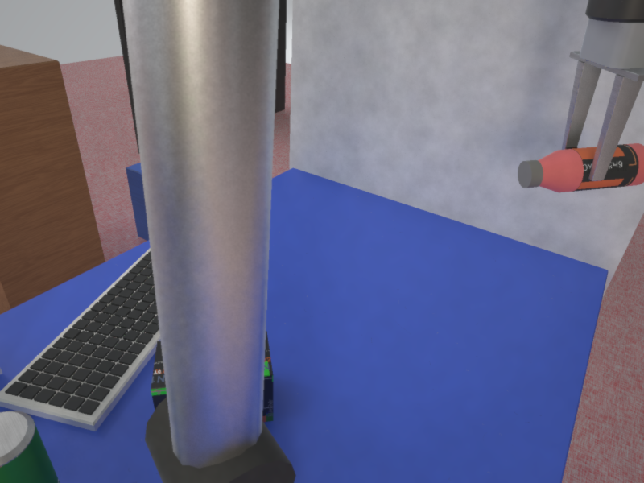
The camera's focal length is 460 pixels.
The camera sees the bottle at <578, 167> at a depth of 0.492 m.
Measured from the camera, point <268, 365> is 0.507 m away.
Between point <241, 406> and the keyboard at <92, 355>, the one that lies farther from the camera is the keyboard at <92, 355>.
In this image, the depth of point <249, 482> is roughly 0.329 m.
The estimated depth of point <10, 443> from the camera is 0.352 m.
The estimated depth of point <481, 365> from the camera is 0.630 m.
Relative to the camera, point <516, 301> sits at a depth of 0.755 m.
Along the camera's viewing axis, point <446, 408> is 0.566 m out.
